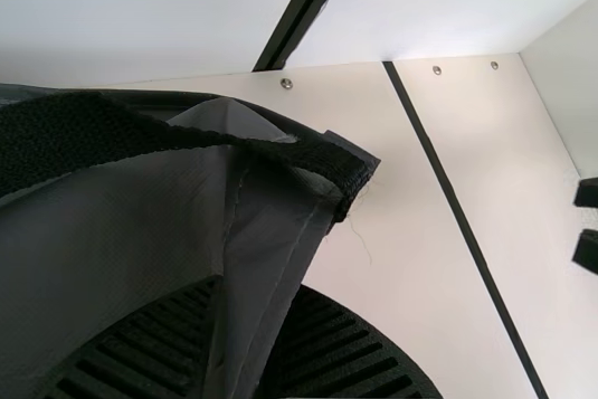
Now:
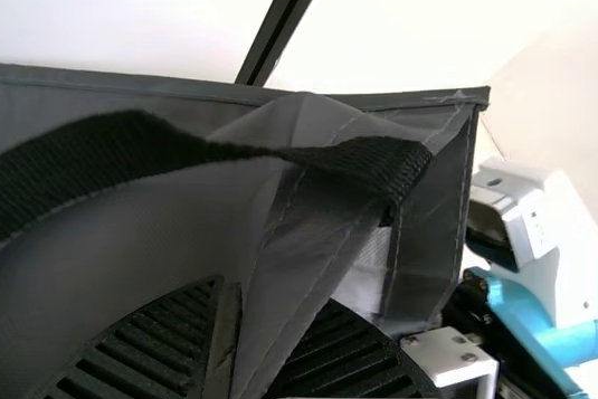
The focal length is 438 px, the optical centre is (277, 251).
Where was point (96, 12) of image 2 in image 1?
out of view
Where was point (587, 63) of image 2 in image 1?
out of view
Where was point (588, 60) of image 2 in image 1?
out of view
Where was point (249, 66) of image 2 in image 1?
[293, 9]
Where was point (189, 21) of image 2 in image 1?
out of view
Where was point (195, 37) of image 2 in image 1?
out of view
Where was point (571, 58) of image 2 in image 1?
out of view
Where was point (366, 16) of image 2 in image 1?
out of view
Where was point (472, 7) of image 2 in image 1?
out of view
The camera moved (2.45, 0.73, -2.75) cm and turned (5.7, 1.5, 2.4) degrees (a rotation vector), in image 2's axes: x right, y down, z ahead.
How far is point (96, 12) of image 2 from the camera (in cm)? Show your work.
Same point in image 1: out of view, so can't triangulate
Depth ~ 32.1 cm
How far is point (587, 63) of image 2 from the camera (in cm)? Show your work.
Same point in image 1: out of view, so can't triangulate
Depth ~ 64.0 cm
